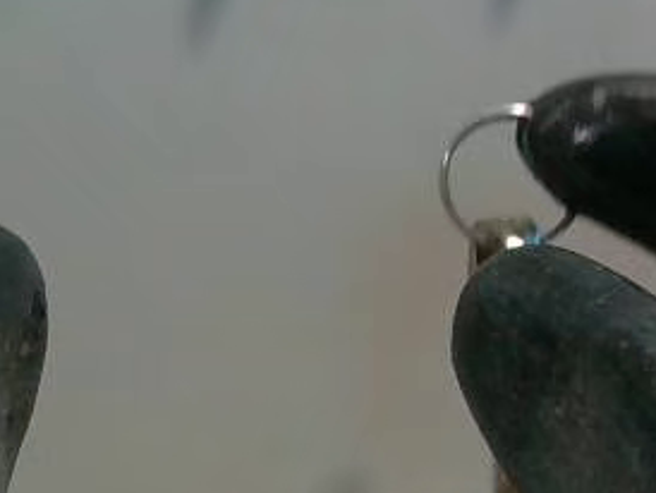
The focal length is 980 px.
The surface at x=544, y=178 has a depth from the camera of 0.150 metres.
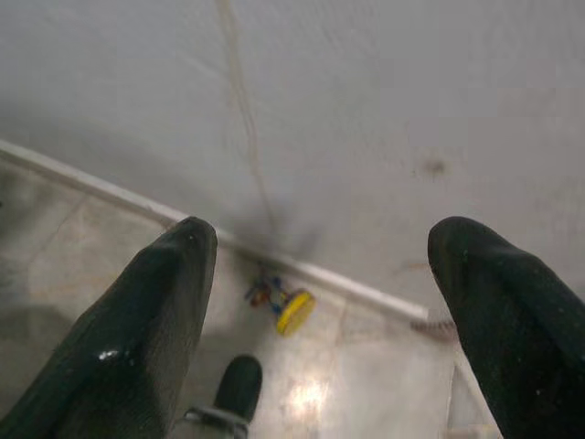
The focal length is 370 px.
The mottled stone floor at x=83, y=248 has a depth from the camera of 0.722 metres.
